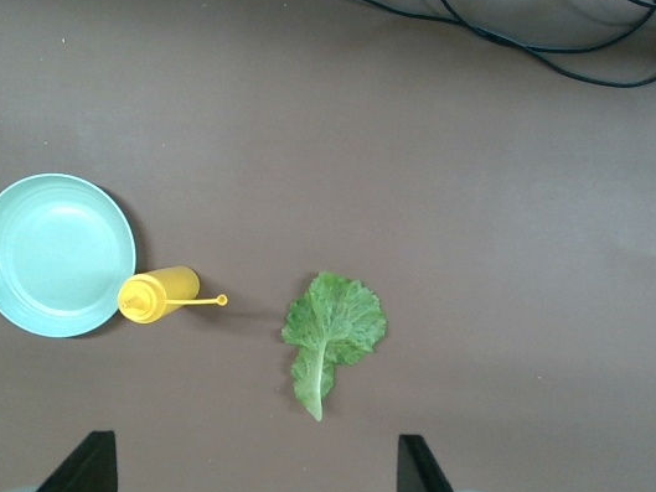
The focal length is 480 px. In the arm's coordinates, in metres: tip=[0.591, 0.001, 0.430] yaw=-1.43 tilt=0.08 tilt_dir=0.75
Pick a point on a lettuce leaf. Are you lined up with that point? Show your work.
Lettuce leaf: at (328, 331)
Where the gripper would land: (297, 301)
Offset right in the image ≈ 0.038 m
Offset up in the image ≈ -0.035 m
Image right, in the arm's axes = (cos(yaw), sin(yaw)) = (cos(-1.43), sin(-1.43)) = (0.140, -0.990)
Image up, in the arm's axes = (-sin(yaw), cos(yaw)) = (0.990, 0.140)
Move = offset right × image right + offset up × image up = 0.038 × (0.140, -0.990) + (-0.035) × (0.990, 0.140) = (-0.029, -0.043) m
New position = tip + move = (0.591, 0.001) + (-0.029, -0.043) = (0.562, -0.042) m
Length of the move = √((-0.029)² + (-0.043)²) = 0.052 m
Lined up (within 0.02 m)? 0.052 ≥ 0.02, so no
